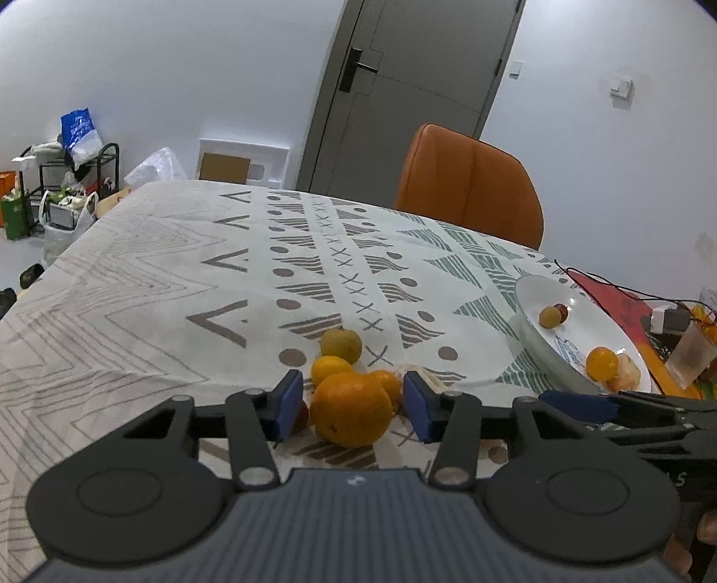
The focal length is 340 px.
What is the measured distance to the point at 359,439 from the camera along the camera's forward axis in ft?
0.51

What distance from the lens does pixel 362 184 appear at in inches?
67.01

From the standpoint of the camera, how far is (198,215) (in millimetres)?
347

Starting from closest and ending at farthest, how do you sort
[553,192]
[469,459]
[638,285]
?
[469,459] → [638,285] → [553,192]

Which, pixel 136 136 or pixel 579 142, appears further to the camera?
pixel 136 136

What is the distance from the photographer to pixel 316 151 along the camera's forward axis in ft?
5.12

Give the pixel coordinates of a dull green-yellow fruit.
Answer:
(341, 344)

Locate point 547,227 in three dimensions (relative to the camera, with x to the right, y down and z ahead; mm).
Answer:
(775, -290, 1166)

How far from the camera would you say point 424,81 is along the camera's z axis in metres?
1.41

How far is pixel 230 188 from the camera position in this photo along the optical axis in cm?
43.2

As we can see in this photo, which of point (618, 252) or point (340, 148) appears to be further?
point (340, 148)

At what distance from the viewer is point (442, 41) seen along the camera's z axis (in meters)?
1.28

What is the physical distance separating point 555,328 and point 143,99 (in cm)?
185.8

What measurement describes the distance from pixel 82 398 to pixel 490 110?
1.99 meters

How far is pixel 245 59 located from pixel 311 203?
4.363 ft

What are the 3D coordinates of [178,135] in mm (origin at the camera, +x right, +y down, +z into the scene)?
(-887, -822, 1352)

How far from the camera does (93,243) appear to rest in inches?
9.81

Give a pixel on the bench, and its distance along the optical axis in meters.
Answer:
[135, 292], 0.218 meters

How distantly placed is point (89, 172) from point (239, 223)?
5.278 feet
